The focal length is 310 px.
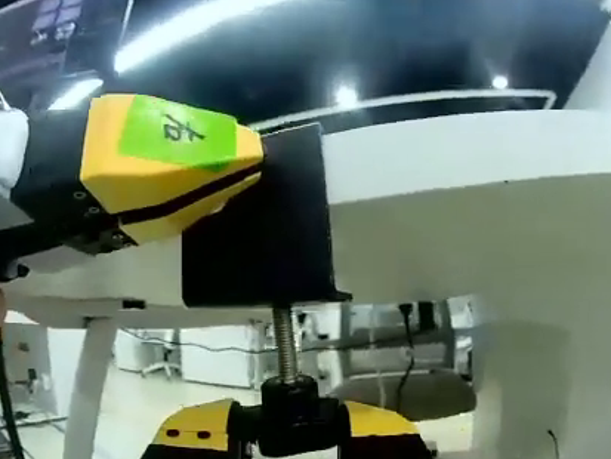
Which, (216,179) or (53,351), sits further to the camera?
(53,351)

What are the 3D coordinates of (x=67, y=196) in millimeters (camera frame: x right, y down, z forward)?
(-57, -9, 59)

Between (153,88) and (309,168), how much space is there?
11.199 ft

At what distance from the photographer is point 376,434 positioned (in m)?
0.075

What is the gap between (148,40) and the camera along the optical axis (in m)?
1.739

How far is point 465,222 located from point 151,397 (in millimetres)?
2822

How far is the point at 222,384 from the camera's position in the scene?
2750mm

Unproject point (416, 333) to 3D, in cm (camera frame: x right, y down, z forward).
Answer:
(23.9, 21.9, 61.3)

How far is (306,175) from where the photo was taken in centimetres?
8.9

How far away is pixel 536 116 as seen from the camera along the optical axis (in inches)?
2.91

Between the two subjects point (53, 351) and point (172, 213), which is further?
point (53, 351)

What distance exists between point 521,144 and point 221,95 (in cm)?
341.8

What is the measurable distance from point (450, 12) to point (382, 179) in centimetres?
298.5

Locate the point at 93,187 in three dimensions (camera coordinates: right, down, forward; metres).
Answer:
(-0.049, -0.011, 0.060)

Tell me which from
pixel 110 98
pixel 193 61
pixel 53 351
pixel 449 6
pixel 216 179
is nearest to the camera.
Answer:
pixel 110 98

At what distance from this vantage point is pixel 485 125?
79mm

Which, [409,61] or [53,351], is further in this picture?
[409,61]

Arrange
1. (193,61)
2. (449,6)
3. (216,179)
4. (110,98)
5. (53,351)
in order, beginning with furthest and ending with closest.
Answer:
(193,61), (449,6), (53,351), (216,179), (110,98)

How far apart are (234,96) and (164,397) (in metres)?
3.024

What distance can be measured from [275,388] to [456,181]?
8.6cm

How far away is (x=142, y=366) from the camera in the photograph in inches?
116.04

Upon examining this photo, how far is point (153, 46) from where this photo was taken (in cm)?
179.6

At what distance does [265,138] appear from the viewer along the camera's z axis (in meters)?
0.095
